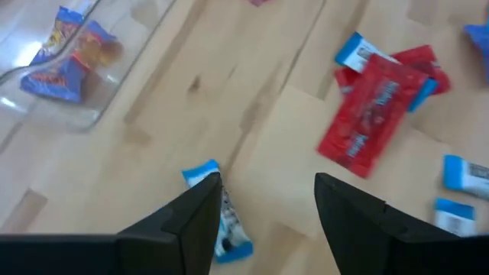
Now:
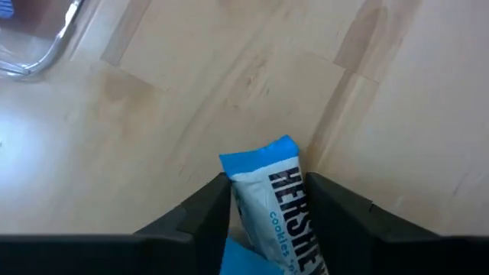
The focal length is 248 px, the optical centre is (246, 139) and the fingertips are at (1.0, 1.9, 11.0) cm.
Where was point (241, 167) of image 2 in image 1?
[193, 174]
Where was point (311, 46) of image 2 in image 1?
[228, 119]
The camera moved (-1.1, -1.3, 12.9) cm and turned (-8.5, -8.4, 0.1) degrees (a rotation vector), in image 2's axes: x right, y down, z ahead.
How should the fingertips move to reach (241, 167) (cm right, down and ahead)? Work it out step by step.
Same point in image 1: (193, 174)
Lens distortion: small
With the camera's turn undone = (193, 174) rotated by (8.5, 8.4, -0.1) degrees = (231, 137)
Shift in y = 137 - 167 = -30 px
Pixels from centre = 137 - 139 = -2 px
Depth = (focal length * move down - pixels from centre * move ahead) / shift = (248 * (-1.3) - (-2) * 12.9) / (-30) = (-322.4 - (-25.8)) / (-30) = -296.6 / (-30) = 9.9 cm
Right of the camera = (x - centre x) * depth / focal length = (241 - 246) * 9.9 / 248 = -0.2 cm
Down from the camera = (y - centre y) * depth / focal length = (167 - 139) * 9.9 / 248 = 1.1 cm
Offset = (right, down, depth) - fingertips = (-0.2, 1.1, 9.9) - (1.0, 1.9, 11.0) = (-1.2, -0.8, -1.1) cm
Would the fingertips close on that exact spot? maybe
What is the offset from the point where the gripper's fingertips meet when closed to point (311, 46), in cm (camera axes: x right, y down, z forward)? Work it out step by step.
Same point in image 1: (228, 119)
Lens distortion: small
With the camera's turn undone = (228, 119) rotated by (8.5, 8.4, -0.1) degrees = (264, 81)
Shift in x = 264 - 311 = -47 px
Pixels from centre = 264 - 246 = 18 px
Depth = (focal length * move right - pixels from centre * move ahead) / shift = (248 * (-1.1) - 18 * 12.9) / (-47) = (-272.8 - 232.2) / (-47) = -505 / (-47) = 10.7 cm
Right of the camera = (x - centre x) * depth / focal length = (311 - 246) * 10.7 / 248 = 2.8 cm
Down from the camera = (y - centre y) * depth / focal length = (46 - 139) * 10.7 / 248 = -4.0 cm
Offset = (right, down, depth) - fingertips = (2.8, -4.0, 10.7) - (1.0, 1.9, 11.0) = (1.8, -5.9, -0.3) cm
Would the fingertips close on that exact spot? no
